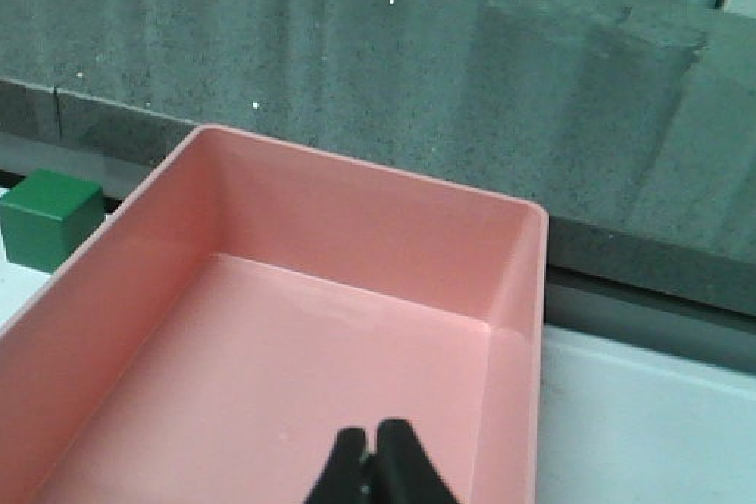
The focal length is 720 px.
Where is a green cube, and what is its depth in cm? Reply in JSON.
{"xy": [52, 210], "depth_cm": 48.0}
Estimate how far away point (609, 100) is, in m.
0.677
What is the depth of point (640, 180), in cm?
55.3
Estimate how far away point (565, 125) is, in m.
0.613
